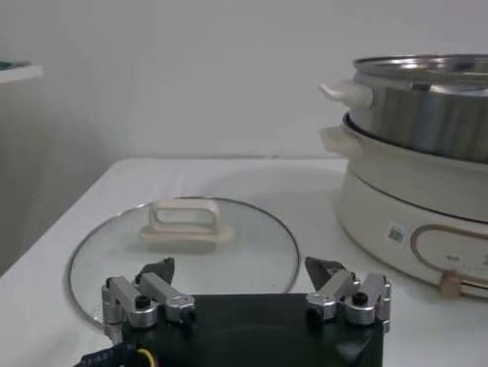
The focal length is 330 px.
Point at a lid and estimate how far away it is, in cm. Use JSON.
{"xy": [228, 243], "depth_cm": 43.0}
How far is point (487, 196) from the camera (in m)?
0.285
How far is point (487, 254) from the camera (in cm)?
30.2
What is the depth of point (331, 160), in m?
0.705
